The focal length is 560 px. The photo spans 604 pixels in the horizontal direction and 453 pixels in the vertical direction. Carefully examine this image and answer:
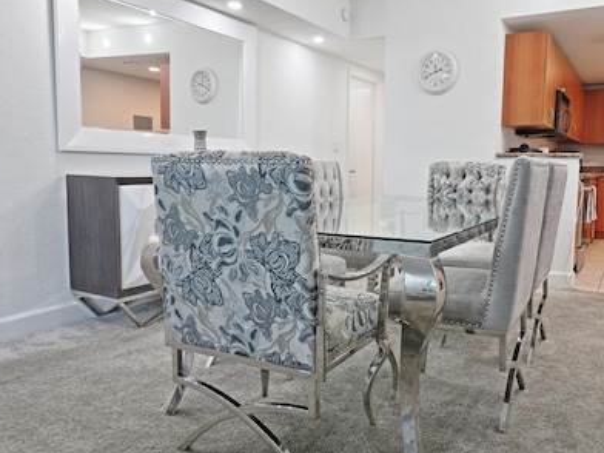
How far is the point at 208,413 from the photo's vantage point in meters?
2.07

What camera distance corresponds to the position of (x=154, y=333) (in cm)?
311

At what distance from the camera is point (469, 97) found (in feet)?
15.3

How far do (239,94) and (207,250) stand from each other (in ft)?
10.8

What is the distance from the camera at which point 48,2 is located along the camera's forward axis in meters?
3.18

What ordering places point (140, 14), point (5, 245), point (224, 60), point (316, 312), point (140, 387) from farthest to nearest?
point (224, 60), point (140, 14), point (5, 245), point (140, 387), point (316, 312)

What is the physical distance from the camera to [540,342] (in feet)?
9.27

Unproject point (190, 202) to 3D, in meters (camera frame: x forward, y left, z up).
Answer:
(1.52, 0.29, 0.06)

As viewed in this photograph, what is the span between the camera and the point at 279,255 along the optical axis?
1.41m

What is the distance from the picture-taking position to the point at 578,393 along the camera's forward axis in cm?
217

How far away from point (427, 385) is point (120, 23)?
283 cm

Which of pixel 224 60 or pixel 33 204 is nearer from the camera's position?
pixel 33 204

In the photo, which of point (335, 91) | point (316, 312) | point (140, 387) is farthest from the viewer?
point (335, 91)

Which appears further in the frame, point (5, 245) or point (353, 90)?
point (353, 90)

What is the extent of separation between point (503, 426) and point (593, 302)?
224cm

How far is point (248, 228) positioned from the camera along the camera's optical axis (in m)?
1.44

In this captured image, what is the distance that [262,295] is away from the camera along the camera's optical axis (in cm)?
147

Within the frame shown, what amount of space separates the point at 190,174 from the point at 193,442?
2.97 ft

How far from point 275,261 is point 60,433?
1096 millimetres

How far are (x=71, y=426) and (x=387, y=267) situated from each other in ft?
4.04

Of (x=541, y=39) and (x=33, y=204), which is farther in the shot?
(x=541, y=39)

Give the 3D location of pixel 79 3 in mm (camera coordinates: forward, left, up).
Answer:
(3320, 1257, 1264)

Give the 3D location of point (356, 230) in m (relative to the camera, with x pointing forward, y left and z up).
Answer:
(1.83, -0.18, -0.01)
